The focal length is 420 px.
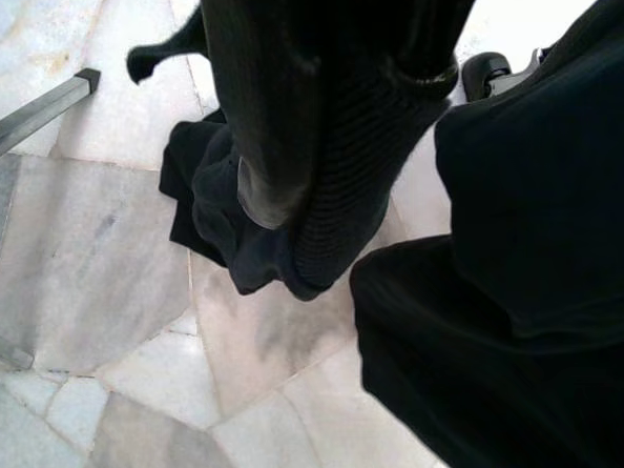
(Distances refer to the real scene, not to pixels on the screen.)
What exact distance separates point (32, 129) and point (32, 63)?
18.3 cm

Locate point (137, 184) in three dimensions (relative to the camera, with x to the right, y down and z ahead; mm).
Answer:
(-260, -74, 620)

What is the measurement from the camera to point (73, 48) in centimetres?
60.2

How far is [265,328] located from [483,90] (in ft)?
1.558

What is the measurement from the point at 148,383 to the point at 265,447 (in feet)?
0.681

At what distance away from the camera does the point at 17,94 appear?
0.600 metres

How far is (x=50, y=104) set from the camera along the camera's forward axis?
508mm

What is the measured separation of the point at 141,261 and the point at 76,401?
0.790 ft

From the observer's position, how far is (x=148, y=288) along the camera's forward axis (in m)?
0.629

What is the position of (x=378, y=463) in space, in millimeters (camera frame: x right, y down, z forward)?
(107, 367, 659)

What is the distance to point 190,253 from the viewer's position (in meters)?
0.631

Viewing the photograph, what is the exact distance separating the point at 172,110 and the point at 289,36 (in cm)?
60.5

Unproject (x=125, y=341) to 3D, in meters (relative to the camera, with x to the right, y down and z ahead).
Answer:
(-0.285, 0.164, 0.628)

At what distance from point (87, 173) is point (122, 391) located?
0.336m

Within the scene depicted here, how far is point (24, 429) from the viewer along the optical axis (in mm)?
624

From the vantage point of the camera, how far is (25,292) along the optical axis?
2.026 ft

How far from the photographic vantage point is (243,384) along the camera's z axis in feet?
2.102

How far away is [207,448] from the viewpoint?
2.096ft
